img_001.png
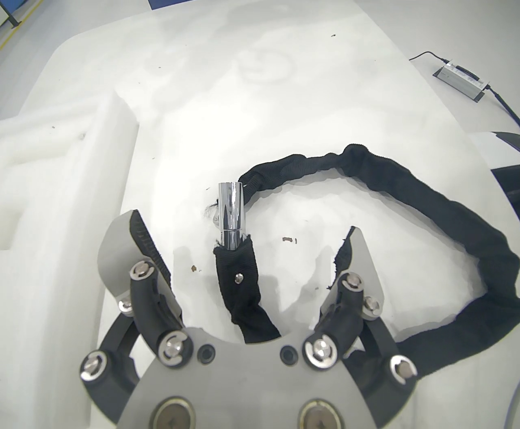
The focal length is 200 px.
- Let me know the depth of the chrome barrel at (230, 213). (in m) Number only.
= 0.124
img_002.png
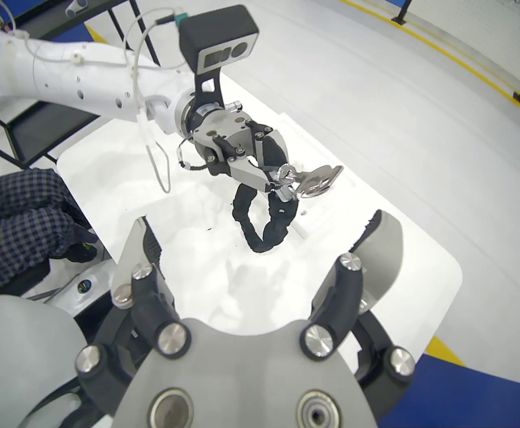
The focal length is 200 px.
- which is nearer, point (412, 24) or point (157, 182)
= point (157, 182)
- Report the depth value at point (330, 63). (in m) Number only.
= 1.578
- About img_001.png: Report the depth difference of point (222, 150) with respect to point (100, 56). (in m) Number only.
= -0.112
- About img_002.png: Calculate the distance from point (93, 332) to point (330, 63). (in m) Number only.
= 2.261
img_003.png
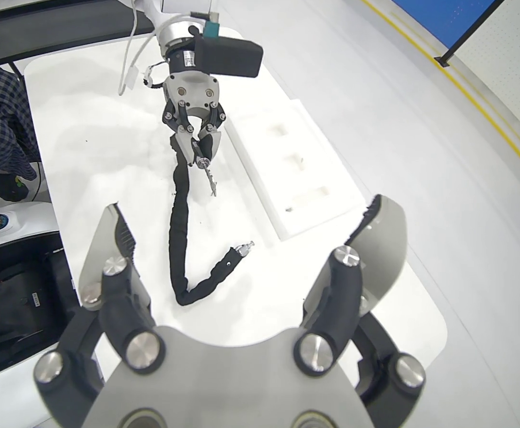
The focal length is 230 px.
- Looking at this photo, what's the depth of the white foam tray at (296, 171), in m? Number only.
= 0.510
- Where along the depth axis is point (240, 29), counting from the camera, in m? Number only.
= 1.553
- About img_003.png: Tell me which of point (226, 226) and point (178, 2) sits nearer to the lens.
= point (178, 2)
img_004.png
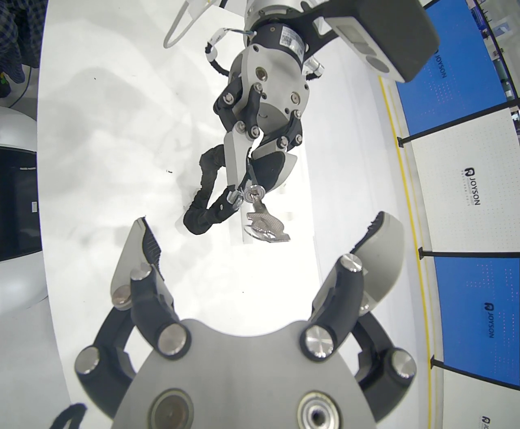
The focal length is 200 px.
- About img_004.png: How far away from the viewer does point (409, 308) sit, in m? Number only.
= 2.047
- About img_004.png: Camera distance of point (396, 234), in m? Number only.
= 0.087
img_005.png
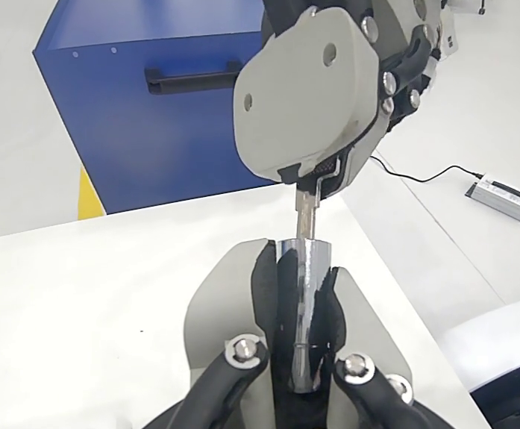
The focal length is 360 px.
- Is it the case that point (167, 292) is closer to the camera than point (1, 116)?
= yes
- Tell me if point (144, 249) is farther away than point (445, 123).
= no
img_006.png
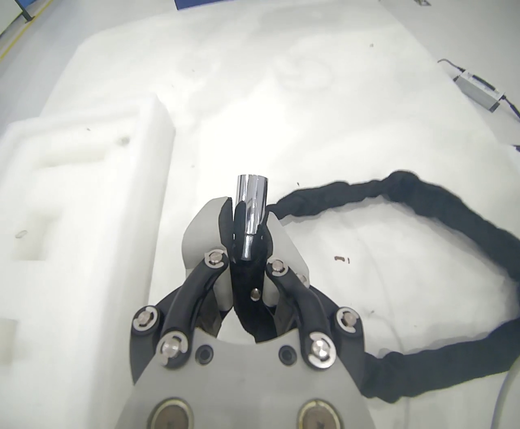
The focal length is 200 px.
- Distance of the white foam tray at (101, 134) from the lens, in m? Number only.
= 0.198
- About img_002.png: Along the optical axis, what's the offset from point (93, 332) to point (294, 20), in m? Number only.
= 1.152
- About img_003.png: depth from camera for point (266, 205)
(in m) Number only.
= 0.473
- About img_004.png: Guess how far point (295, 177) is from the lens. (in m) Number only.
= 0.541
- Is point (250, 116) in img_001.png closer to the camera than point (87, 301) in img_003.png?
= no
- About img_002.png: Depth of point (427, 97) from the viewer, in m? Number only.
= 1.461
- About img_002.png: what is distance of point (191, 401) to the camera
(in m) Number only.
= 0.048
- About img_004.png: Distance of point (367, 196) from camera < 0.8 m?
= no
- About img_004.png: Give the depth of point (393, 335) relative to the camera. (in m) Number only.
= 1.815
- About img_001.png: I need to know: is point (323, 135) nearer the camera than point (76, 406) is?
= no
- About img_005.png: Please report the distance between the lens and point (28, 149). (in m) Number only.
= 1.871
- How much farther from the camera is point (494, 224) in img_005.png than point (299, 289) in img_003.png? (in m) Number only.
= 0.971
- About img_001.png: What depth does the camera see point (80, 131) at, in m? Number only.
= 0.196
